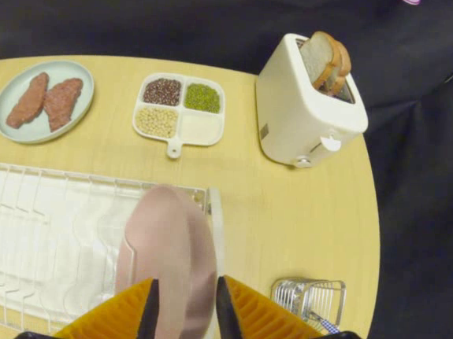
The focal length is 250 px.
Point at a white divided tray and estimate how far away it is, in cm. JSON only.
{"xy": [180, 110], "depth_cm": 45.4}
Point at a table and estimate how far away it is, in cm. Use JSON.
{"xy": [294, 215], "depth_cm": 42.3}
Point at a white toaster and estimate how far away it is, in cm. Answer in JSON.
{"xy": [306, 106], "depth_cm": 31.4}
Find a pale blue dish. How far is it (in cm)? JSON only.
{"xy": [44, 102], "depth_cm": 41.4}
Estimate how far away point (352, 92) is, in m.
0.322
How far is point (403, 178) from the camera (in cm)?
65.8
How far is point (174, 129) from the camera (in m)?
0.438
